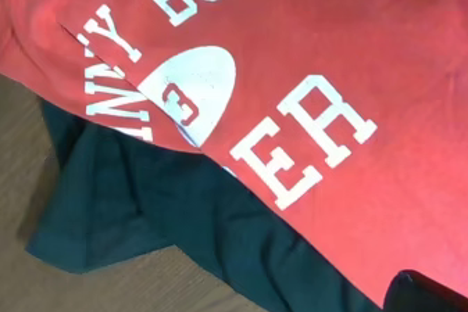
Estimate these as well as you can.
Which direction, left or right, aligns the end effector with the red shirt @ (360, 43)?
right

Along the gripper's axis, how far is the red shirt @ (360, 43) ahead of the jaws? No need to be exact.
around 19 centimeters

